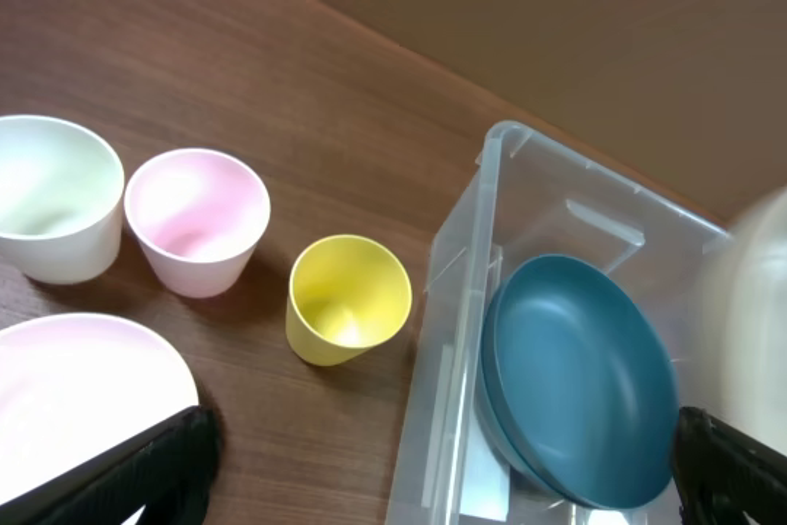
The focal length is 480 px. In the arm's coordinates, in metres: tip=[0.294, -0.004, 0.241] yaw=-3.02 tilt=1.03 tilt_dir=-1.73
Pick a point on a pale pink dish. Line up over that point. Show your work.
Pale pink dish: at (85, 378)
Where the gripper would land: (272, 495)
Error right in the picture ≈ -0.118 m
Error up in the picture ≈ 0.057 m
Picture right, in the arm's axes = (cos(yaw), sin(yaw)) = (cos(-3.02), sin(-3.02)) = (-0.993, -0.121)
Picture up, in the arm's axes = (-sin(yaw), cos(yaw)) = (0.121, -0.993)
Move = error right * picture right + error up * picture up = -0.118 * (-0.993, -0.121) + 0.057 * (0.121, -0.993) = (0.124, -0.042) m
New position = tip + move = (0.294, -0.004) + (0.124, -0.042) = (0.418, -0.046) m
Length of the move = sqrt(0.124^2 + (-0.042)^2) = 0.131 m
Lined up to begin with (within 0.02 m)? 0.131 >= 0.02, so no
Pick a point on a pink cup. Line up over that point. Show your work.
Pink cup: at (198, 203)
Where the gripper would land: (272, 495)
Error right in the picture ≈ -0.085 m
Error up in the picture ≈ 0.175 m
Picture right, in the arm's axes = (cos(yaw), sin(yaw)) = (cos(-3.02), sin(-3.02)) = (-0.993, -0.121)
Picture up, in the arm's axes = (-sin(yaw), cos(yaw)) = (0.121, -0.993)
Move = error right * picture right + error up * picture up = -0.085 * (-0.993, -0.121) + 0.175 * (0.121, -0.993) = (0.106, -0.163) m
New position = tip + move = (0.294, -0.004) + (0.106, -0.163) = (0.400, -0.167) m
Length of the move = sqrt(0.106^2 + (-0.163)^2) = 0.194 m
Lined up to begin with (within 0.02 m)? 0.194 >= 0.02, so no
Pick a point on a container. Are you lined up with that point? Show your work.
Container: at (544, 203)
Where the gripper would land: (272, 495)
Error right in the picture ≈ 0.167 m
Error up in the picture ≈ 0.222 m
Picture right, in the arm's axes = (cos(yaw), sin(yaw)) = (cos(-3.02), sin(-3.02)) = (-0.993, -0.121)
Picture up, in the arm's axes = (-sin(yaw), cos(yaw)) = (0.121, -0.993)
Move = error right * picture right + error up * picture up = 0.167 * (-0.993, -0.121) + 0.222 * (0.121, -0.993) = (-0.139, -0.241) m
New position = tip + move = (0.294, -0.004) + (-0.139, -0.241) = (0.155, -0.245) m
Length of the move = sqrt((-0.139)^2 + (-0.241)^2) = 0.278 m
Lined up (within 0.02 m)? 0.278 >= 0.02, so no
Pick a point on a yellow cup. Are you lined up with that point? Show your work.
Yellow cup: at (350, 283)
Where the gripper would land: (272, 495)
Error right in the picture ≈ 0.025 m
Error up in the picture ≈ 0.140 m
Picture right, in the arm's axes = (cos(yaw), sin(yaw)) = (cos(-3.02), sin(-3.02)) = (-0.993, -0.121)
Picture up, in the arm's axes = (-sin(yaw), cos(yaw)) = (0.121, -0.993)
Move = error right * picture right + error up * picture up = 0.025 * (-0.993, -0.121) + 0.140 * (0.121, -0.993) = (-0.008, -0.142) m
New position = tip + move = (0.294, -0.004) + (-0.008, -0.142) = (0.286, -0.146) m
Length of the move = sqrt((-0.008)^2 + (-0.142)^2) = 0.142 m
Lined up (within 0.02 m)? 0.142 >= 0.02, so no
